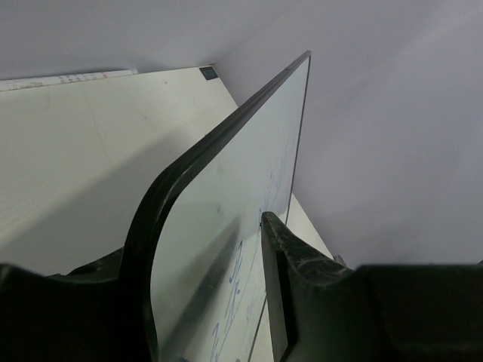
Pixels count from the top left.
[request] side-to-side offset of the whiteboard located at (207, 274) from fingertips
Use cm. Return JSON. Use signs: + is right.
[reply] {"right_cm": -0.5}
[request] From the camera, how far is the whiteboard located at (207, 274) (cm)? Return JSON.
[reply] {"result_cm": 11.0}
